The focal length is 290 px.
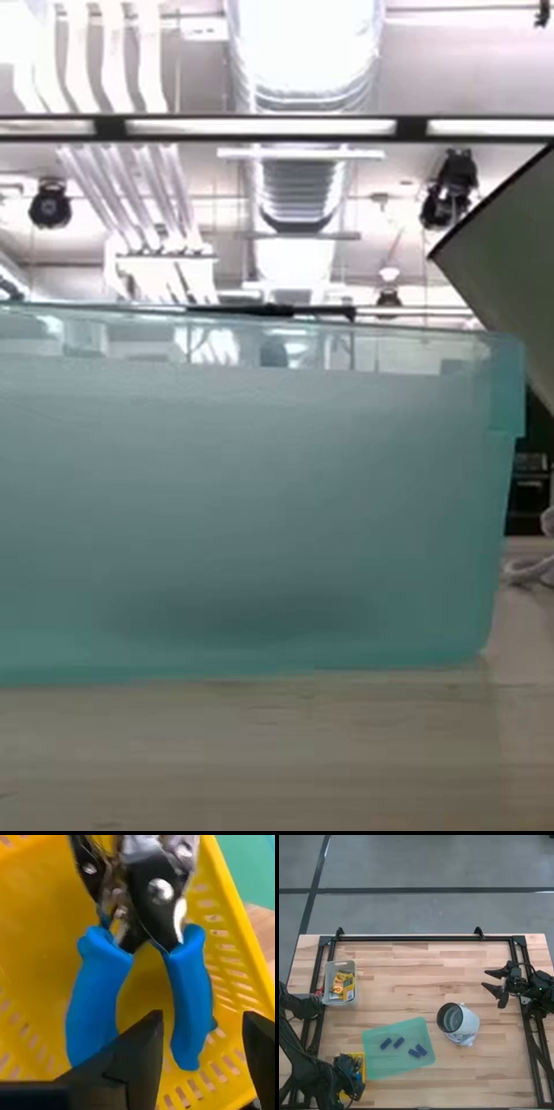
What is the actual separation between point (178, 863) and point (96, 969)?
0.04 metres

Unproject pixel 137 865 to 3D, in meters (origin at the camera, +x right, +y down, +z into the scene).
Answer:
(0.000, -0.032, 0.086)

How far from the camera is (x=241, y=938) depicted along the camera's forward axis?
109mm

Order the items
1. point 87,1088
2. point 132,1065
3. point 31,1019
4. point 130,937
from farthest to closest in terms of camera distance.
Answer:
point 31,1019 > point 130,937 > point 132,1065 > point 87,1088

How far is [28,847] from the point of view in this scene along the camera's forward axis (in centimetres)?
14.0

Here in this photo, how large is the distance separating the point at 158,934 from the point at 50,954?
78 mm

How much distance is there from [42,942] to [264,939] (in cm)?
12.9

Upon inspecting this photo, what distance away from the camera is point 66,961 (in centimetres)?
15.6

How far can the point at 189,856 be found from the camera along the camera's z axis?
8.8 cm

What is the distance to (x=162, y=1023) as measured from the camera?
0.319 feet

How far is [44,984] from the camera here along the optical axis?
15.8 cm

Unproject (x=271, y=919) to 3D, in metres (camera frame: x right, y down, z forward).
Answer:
(0.084, -0.033, 0.170)

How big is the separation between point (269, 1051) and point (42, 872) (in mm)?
126

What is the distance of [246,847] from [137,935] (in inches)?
2.27

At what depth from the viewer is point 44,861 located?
0.466 feet

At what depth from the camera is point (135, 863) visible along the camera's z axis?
8.6 centimetres

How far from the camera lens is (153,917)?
9.3 cm

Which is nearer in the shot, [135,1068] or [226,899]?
[135,1068]

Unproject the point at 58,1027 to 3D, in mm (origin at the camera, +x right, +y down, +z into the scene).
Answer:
(-42, 30, 164)

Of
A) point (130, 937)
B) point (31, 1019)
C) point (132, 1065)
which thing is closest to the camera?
point (132, 1065)

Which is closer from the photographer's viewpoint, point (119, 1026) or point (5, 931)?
point (5, 931)

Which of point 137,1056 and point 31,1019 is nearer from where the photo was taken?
point 137,1056
